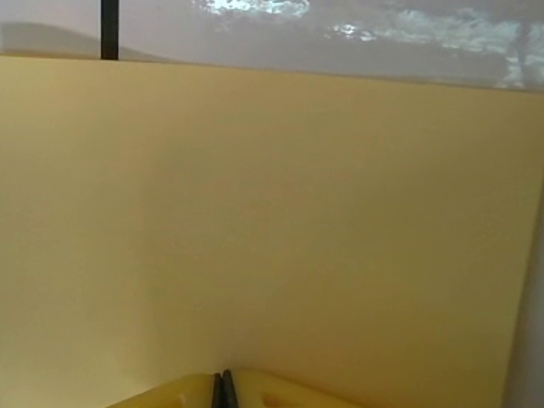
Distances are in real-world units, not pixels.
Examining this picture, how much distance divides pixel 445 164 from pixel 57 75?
6.3 centimetres

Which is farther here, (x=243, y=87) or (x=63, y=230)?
(x=63, y=230)

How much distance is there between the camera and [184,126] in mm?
83

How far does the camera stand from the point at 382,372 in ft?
0.258

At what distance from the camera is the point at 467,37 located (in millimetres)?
63

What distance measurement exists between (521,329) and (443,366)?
1.1cm

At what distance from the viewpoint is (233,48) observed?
7.7 centimetres

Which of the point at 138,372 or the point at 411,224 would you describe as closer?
the point at 411,224

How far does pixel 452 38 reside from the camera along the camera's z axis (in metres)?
0.063

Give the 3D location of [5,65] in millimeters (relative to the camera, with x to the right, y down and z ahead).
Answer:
(-47, -25, 98)

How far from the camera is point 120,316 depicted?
101 mm

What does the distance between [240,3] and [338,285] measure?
3.9 cm

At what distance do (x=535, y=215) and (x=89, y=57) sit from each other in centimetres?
6.8

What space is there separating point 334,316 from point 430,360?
0.013m

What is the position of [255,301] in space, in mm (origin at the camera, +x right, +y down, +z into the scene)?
(-3, 14, 86)

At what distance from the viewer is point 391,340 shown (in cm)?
7.7

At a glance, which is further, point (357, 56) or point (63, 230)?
point (63, 230)

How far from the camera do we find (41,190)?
0.103 m

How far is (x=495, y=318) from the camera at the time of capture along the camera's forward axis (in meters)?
0.069

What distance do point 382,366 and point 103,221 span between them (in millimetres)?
51

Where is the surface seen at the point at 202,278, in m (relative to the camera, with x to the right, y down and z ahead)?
(-0.011, 0.012, 0.090)
